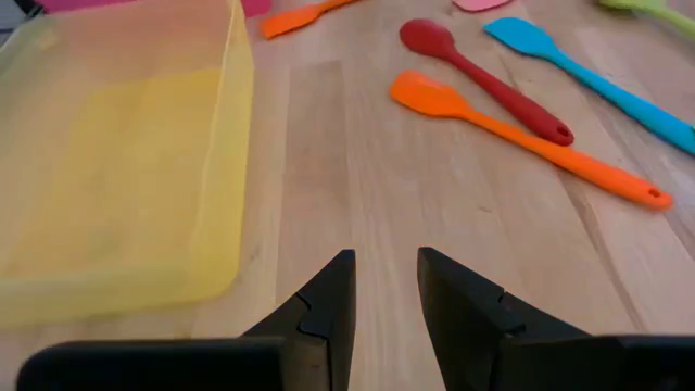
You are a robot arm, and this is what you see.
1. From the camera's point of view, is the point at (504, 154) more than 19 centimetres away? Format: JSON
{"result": true}
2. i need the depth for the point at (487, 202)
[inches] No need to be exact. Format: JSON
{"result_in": 9}
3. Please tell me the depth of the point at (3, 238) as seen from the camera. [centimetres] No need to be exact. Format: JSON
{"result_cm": 25}
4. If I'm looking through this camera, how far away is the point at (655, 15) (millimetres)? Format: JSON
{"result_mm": 317}
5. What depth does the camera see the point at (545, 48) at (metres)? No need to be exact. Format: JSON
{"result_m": 0.30}
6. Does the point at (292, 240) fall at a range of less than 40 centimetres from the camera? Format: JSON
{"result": true}
